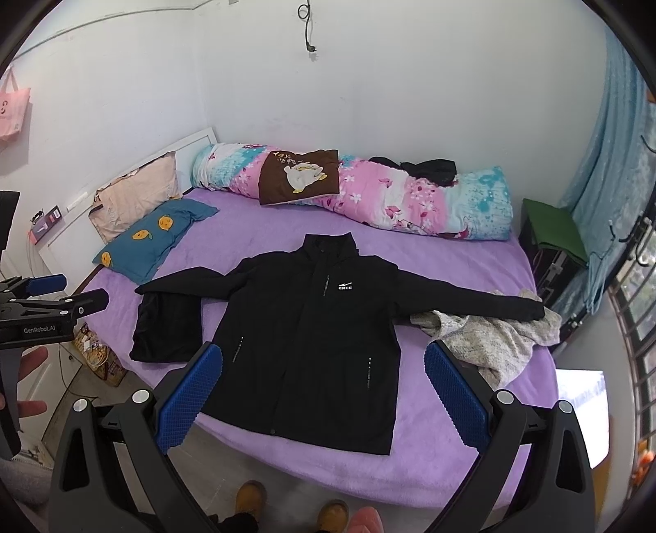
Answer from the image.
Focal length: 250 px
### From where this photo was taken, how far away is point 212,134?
I'd say 144.6cm.

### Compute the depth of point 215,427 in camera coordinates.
Around 53.3cm.

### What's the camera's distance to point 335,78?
It's roughly 103.6cm from the lens.

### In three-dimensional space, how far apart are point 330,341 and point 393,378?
My estimate is 20.3cm.

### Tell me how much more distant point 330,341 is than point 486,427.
It's 62.3cm deeper.

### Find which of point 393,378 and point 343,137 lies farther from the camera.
The more distant is point 343,137.

